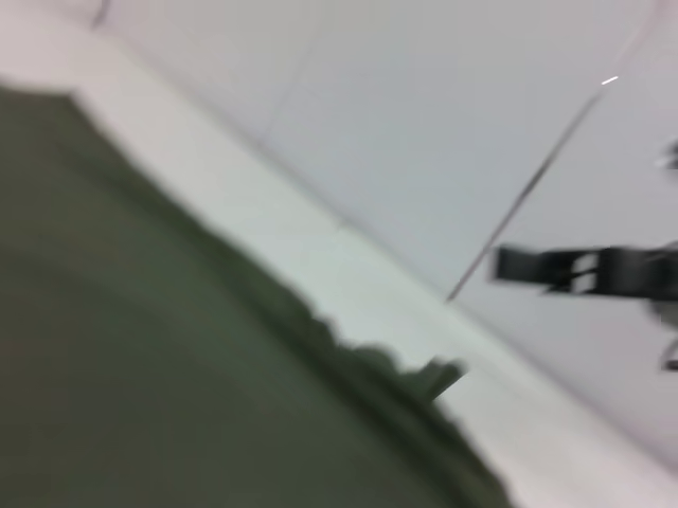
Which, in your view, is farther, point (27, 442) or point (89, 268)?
point (89, 268)

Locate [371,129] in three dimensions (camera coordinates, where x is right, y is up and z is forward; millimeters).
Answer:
(56, 183, 913)

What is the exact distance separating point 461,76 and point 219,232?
412 mm

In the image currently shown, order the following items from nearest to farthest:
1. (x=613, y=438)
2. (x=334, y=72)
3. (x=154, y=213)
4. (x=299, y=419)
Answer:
(x=299, y=419), (x=154, y=213), (x=613, y=438), (x=334, y=72)

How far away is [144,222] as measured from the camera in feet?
1.865

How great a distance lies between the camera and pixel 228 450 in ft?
1.199

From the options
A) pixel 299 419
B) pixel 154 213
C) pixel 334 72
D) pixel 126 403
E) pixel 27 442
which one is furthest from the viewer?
pixel 334 72

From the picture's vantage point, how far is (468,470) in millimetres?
464

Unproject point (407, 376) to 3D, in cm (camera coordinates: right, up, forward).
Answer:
(6.6, -10.3, 56.3)

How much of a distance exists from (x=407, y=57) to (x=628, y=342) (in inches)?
18.15

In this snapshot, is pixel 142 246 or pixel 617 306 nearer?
pixel 142 246

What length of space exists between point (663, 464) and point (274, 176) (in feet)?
2.072

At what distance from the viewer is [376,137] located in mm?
910

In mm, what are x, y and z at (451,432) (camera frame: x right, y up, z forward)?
(92, -134, 500)

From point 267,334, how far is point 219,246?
12.5 cm

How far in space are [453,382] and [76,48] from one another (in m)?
0.743

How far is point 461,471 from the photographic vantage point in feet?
1.500

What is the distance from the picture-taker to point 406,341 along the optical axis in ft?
2.185

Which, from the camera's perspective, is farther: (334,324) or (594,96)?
(594,96)

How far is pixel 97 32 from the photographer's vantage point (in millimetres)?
1113

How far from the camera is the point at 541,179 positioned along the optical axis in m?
0.800

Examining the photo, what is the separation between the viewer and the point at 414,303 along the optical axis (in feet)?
2.605

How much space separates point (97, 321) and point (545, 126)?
0.597 meters
